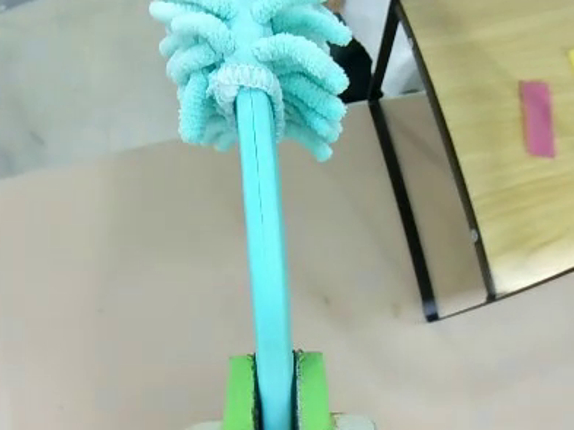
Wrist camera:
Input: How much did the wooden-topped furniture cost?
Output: I can't tell from the photo
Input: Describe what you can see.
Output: A turquoise duster with a fluffy head is held between green gripper fingers above a pale floor, beside a wooden surface on a black frame with a pink strip on it.
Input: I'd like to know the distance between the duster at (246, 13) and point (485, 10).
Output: about 23.9 cm
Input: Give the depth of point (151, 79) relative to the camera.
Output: about 152.8 cm
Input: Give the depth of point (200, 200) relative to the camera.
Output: about 46.0 cm
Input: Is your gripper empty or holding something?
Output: Holding something
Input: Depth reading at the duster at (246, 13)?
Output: about 14.4 cm
